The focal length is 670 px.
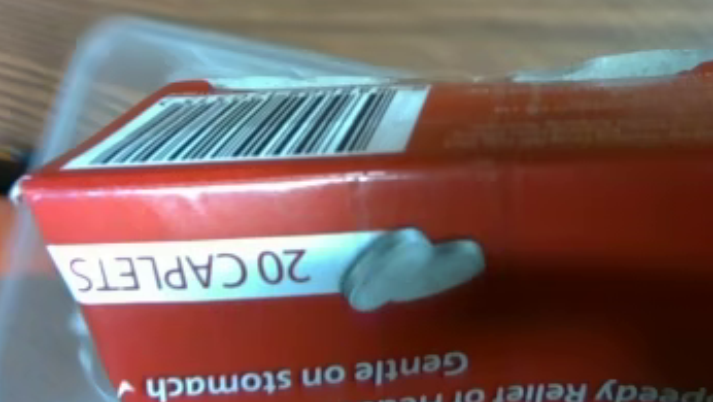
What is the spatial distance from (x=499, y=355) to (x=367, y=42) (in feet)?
0.826

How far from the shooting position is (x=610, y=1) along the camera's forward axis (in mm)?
249

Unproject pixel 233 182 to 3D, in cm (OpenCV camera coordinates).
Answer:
(-0.9, -0.2, 5.4)

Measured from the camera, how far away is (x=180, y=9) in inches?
13.54

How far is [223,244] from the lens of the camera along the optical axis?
2.22 inches

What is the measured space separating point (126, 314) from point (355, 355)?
1.9cm

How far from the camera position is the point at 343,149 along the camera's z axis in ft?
0.181

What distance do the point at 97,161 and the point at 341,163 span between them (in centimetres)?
2.0

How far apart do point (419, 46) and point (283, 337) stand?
0.788ft

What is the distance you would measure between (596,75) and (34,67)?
0.376 m

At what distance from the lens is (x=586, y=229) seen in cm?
5.1

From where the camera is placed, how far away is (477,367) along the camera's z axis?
59 millimetres

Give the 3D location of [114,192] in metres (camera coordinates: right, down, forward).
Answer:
(-0.018, -0.001, 0.056)

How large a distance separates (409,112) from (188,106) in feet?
0.075

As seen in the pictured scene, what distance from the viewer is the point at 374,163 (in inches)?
2.07

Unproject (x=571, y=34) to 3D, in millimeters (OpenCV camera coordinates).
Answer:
(86, -67, 255)

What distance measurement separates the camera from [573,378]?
5.8 centimetres

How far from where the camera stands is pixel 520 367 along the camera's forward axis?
5.8cm
